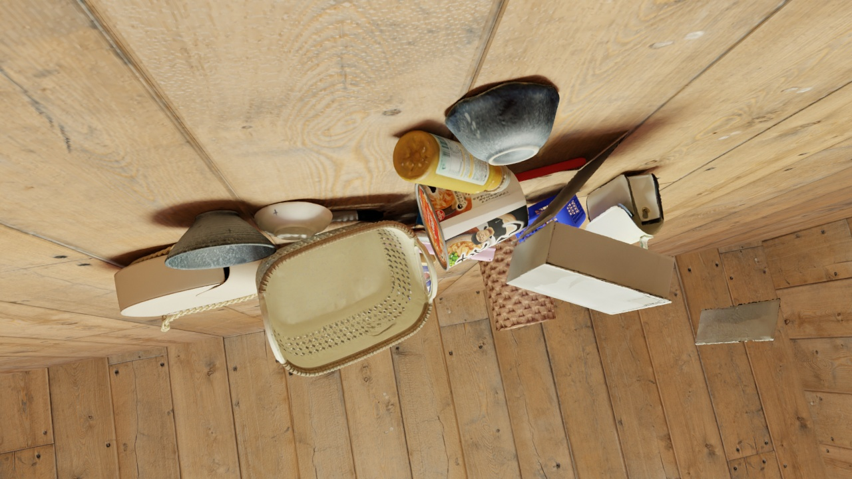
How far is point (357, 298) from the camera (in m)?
0.801
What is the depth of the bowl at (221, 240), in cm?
78.2
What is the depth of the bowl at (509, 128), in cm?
58.5
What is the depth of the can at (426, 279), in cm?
116.5
